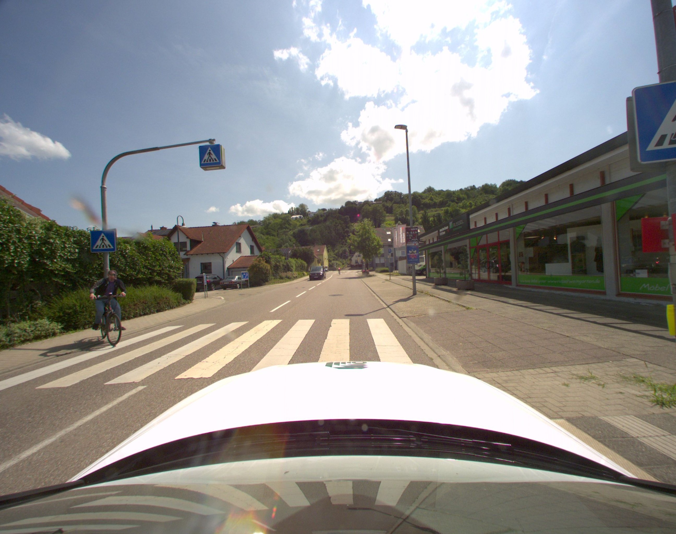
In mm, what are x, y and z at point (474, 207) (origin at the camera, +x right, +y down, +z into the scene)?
(7473, -3236, 14409)

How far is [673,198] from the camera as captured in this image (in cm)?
630

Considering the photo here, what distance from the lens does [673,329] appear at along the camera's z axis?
4.61 meters

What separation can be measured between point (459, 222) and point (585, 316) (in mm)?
8141

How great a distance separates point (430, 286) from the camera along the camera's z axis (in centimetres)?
1532

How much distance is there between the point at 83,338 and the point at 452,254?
2611 centimetres

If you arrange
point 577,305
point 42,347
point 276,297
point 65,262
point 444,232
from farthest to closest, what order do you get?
point 444,232 > point 276,297 > point 65,262 > point 577,305 > point 42,347

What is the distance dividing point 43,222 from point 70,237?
0.69m

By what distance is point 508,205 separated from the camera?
1259cm

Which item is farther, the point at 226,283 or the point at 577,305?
the point at 226,283

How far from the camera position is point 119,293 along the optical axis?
614 cm

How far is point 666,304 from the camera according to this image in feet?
21.2

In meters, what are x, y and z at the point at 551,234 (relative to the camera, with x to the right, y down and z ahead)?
(10.98, -1.63, 13.30)

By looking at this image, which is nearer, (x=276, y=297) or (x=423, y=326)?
(x=423, y=326)

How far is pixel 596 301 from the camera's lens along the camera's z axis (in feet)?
25.5

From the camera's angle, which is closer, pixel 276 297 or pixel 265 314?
pixel 265 314

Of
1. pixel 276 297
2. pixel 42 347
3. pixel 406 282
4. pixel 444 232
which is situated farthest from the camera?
pixel 406 282

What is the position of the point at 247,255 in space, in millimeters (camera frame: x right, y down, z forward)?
(-12848, -1301, 33995)

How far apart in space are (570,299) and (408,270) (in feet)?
87.2

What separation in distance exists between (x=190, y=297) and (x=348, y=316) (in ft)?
32.5

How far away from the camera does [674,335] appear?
421 centimetres

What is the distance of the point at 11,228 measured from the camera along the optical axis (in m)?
6.39

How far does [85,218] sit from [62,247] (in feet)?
4.28
